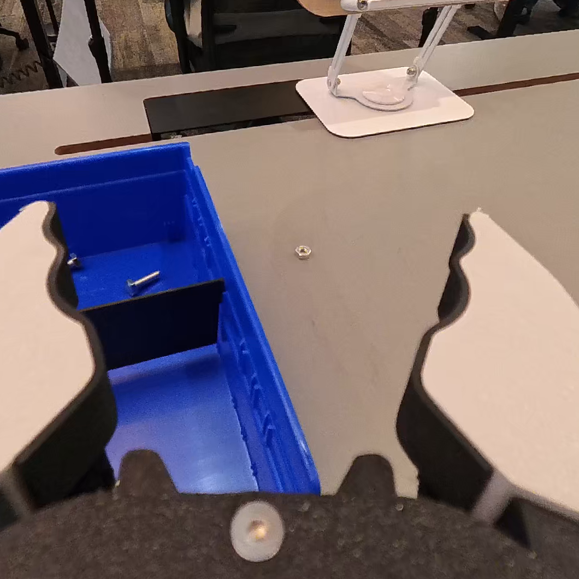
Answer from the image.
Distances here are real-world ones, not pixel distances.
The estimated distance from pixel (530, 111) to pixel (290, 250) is 45.7 centimetres.
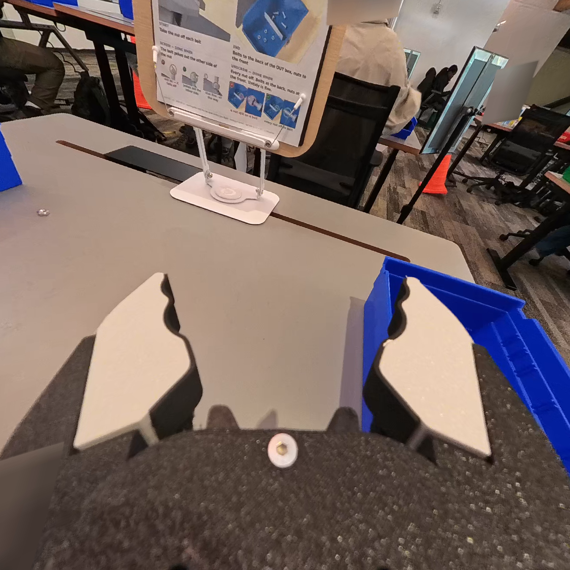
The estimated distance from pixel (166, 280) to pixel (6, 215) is 51.0 centimetres.
